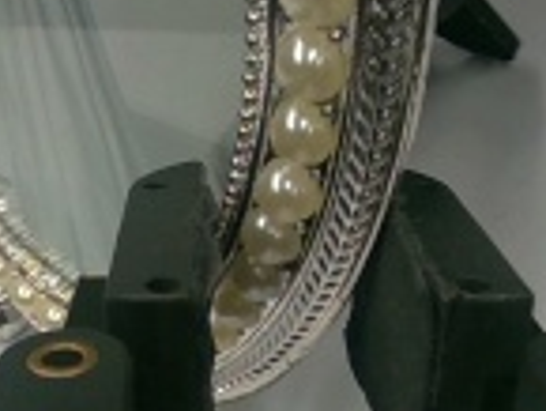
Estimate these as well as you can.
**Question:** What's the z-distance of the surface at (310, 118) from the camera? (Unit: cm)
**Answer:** 9 centimetres.

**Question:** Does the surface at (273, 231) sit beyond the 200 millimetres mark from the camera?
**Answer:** No

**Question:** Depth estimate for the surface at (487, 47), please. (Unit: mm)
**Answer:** Close to 189 millimetres.

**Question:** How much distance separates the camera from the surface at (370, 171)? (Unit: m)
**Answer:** 0.09 metres, roughly.

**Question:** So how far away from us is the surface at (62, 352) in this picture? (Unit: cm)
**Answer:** The depth is 8 centimetres.

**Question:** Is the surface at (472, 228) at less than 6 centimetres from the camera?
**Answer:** No

